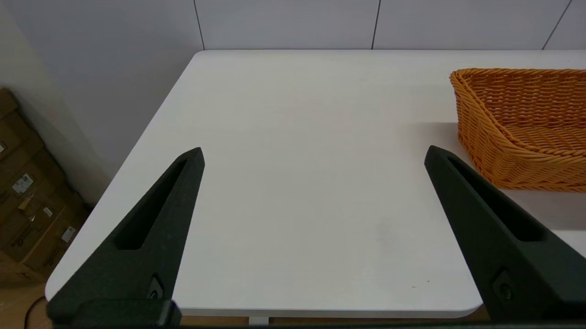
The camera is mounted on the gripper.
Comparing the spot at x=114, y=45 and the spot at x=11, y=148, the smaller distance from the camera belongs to the spot at x=114, y=45.
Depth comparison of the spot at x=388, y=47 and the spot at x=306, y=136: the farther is the spot at x=388, y=47.
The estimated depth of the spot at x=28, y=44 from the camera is 72.3 cm.
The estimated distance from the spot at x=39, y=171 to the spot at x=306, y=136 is 97.7 cm.
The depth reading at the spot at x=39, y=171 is 93.9 cm.
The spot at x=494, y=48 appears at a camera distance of 70.7 cm.
